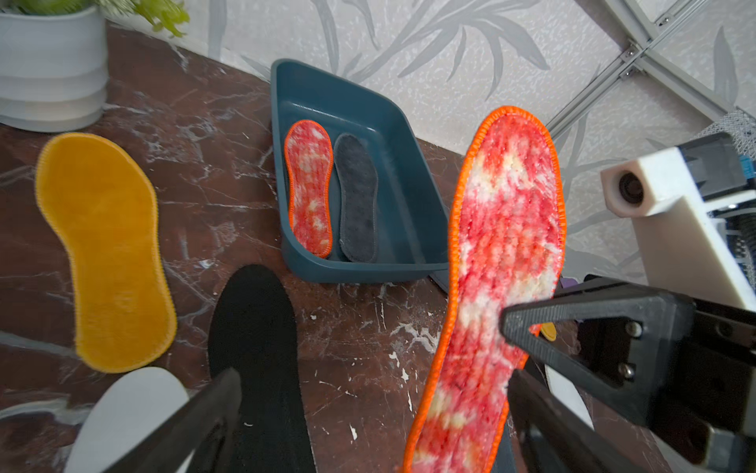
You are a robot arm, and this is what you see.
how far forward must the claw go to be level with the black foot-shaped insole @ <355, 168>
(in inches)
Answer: Around 15.2 in forward.
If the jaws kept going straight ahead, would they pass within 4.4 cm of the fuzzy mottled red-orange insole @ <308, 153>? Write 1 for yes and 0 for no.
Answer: 0
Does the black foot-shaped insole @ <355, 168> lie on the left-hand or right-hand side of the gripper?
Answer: Confirmed: left.
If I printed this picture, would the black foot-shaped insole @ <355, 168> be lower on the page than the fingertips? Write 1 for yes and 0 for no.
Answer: 0.
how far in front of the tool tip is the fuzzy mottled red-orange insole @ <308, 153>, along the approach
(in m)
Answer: About 0.345 m along the axis.
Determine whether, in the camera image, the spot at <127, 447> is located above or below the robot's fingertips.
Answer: The spot at <127, 447> appears below the robot's fingertips in the camera image.
